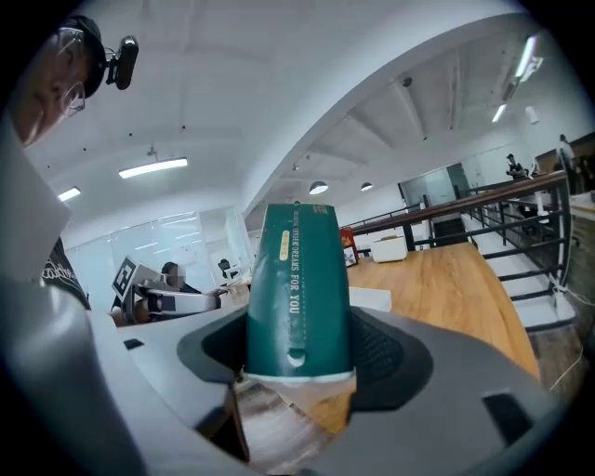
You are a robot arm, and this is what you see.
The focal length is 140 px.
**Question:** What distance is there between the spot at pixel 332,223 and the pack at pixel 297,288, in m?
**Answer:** Best guess: 0.06 m.

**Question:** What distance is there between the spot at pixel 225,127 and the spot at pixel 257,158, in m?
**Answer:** Best guess: 1.01 m.

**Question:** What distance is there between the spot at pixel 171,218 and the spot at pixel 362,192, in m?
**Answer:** Best guess: 6.97 m.

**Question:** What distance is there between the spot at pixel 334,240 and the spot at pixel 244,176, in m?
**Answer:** Best guess: 3.55 m.

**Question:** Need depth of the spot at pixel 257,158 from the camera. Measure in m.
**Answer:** It's about 2.44 m away.

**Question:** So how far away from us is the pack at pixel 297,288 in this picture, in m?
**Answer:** 0.09 m.

